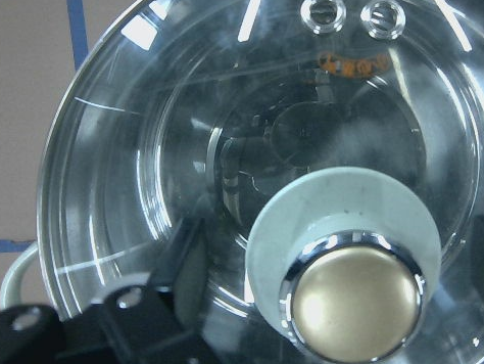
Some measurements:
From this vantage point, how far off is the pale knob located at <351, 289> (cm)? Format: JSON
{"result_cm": 13.9}
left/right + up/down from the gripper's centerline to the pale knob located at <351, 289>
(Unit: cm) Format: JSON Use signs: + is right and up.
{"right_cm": 0.3, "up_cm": -0.7}
